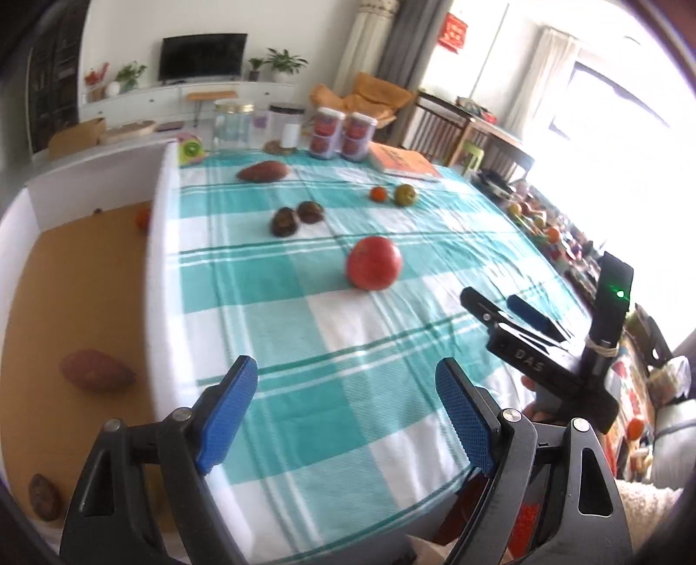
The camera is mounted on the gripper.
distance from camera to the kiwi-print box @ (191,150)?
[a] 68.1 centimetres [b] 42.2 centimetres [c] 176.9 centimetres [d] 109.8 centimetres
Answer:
b
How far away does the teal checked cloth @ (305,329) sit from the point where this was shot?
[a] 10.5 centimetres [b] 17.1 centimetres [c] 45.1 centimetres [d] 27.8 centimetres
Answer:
d
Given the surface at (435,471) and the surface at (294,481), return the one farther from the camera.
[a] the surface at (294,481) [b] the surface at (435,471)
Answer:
b
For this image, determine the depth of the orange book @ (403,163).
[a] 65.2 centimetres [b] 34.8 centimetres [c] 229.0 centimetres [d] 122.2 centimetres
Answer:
a
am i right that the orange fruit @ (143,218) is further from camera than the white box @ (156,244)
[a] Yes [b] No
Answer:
a
